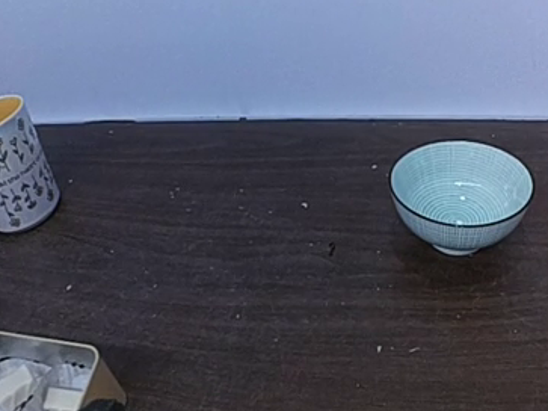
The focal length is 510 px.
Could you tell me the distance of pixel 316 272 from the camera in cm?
40.0

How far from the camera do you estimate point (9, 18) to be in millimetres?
637

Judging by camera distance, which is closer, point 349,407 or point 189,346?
point 349,407

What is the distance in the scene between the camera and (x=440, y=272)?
37.7 centimetres

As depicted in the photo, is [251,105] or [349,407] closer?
[349,407]

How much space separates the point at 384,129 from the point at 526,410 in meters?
0.36

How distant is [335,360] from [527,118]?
1.329 feet

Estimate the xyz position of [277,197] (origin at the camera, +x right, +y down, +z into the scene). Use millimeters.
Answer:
(3, -8, 485)

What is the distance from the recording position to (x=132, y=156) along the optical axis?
0.59 metres

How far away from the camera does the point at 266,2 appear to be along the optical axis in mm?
548

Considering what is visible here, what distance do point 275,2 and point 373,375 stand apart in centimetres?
41.3

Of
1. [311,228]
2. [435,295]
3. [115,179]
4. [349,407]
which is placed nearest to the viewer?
[349,407]

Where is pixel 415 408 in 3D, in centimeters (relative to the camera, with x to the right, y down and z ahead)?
(8.4, 12.7, 29.1)

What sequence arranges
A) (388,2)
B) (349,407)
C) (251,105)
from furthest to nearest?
1. (251,105)
2. (388,2)
3. (349,407)

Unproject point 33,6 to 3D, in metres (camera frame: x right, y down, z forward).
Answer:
(-0.337, -0.261, 0.616)

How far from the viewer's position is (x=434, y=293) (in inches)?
14.25

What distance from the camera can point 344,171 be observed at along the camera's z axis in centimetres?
50.3

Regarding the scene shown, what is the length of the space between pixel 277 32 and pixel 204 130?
0.15 meters

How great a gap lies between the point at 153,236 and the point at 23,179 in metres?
0.15

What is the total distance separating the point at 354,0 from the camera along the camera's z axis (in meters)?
0.52

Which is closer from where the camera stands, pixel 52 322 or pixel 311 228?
pixel 52 322

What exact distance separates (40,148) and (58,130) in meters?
0.20

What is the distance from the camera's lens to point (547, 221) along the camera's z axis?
0.40 meters
